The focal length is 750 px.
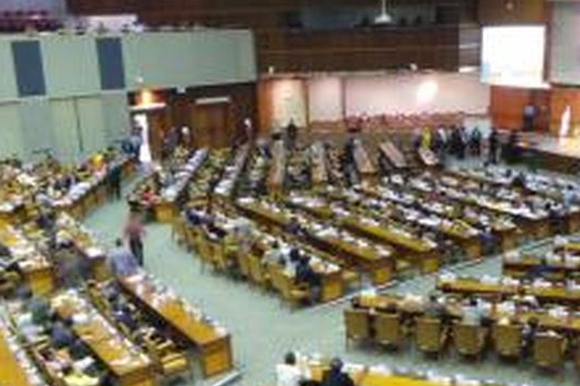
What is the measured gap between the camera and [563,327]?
38.6 feet

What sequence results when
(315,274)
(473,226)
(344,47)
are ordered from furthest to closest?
1. (344,47)
2. (473,226)
3. (315,274)

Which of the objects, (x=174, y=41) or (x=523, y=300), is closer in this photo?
(x=523, y=300)

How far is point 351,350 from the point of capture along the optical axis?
13.2 metres

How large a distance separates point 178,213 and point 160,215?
661 millimetres

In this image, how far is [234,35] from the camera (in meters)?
33.0

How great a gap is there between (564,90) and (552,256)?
16332mm

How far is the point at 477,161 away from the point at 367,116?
302 inches

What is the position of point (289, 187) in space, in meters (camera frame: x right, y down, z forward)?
(-0.01, -0.18, 24.93)

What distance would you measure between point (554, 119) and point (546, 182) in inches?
361

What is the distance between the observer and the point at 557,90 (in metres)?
29.8

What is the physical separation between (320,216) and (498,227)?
4688 mm

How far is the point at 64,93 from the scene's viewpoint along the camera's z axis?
30.0 metres

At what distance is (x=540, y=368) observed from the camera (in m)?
12.0

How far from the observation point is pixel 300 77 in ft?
113

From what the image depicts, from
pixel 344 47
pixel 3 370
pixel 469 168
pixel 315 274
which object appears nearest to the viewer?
pixel 3 370

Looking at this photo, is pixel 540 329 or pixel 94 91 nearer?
pixel 540 329

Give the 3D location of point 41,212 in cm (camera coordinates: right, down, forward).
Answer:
(-677, 54, 2092)

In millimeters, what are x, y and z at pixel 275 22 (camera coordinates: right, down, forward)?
(-635, -7553, 33485)

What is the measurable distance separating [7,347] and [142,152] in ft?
68.8

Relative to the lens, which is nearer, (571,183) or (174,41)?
(571,183)

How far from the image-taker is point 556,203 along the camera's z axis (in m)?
19.5

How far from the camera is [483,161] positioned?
2945cm
